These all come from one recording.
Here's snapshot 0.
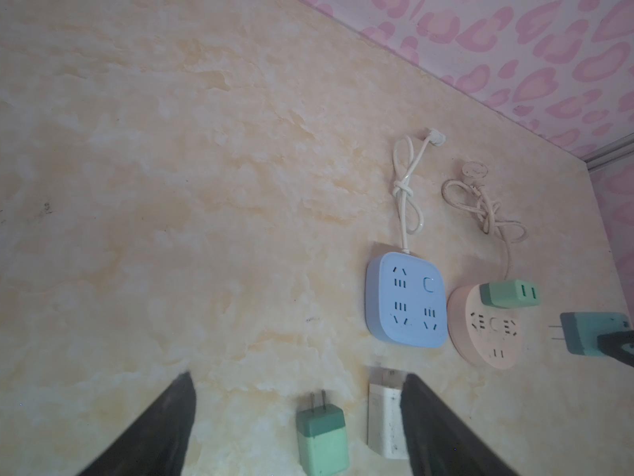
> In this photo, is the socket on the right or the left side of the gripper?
right
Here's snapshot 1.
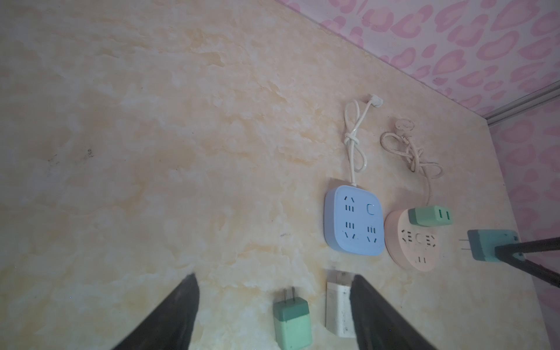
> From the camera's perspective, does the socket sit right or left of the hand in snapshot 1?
right
